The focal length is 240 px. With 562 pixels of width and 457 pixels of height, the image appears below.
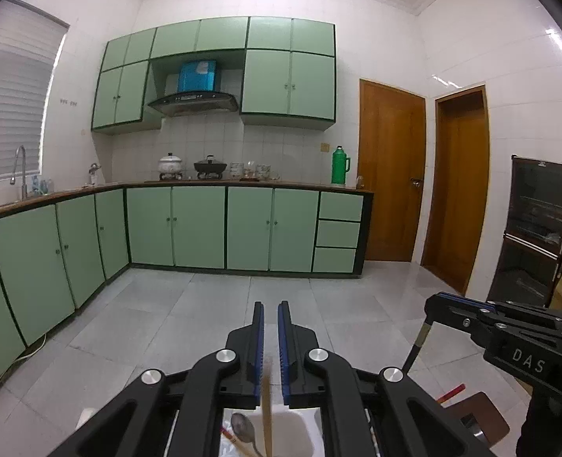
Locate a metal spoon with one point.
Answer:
(242, 429)

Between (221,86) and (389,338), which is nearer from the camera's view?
(389,338)

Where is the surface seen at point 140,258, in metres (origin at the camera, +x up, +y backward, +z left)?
(-0.258, -1.929, 1.288)

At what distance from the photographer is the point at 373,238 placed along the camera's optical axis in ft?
8.504

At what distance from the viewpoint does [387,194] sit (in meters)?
2.486

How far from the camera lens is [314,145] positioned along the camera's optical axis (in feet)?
7.651

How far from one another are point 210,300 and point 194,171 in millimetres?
1381

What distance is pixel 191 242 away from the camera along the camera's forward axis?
6.314 ft

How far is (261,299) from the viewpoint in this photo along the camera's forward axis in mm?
1635

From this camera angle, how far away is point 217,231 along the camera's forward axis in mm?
1915

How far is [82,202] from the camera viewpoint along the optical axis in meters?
1.208

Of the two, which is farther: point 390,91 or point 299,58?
point 390,91

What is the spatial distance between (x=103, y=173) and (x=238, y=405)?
2.833 metres

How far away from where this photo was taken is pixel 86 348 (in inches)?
33.33

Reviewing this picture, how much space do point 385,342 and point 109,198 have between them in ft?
7.247

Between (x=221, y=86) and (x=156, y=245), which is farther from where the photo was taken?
(x=221, y=86)

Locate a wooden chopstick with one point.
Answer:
(267,411)

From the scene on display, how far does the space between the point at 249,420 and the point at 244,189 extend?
1756 millimetres

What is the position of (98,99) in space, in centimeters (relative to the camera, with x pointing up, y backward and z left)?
(134.2, -163.1, 178.5)
